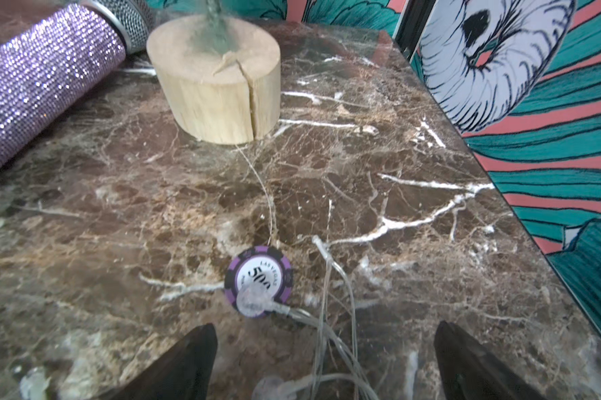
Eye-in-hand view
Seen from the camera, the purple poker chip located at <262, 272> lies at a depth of 142 millimetres.
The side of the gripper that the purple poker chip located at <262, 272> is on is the left.
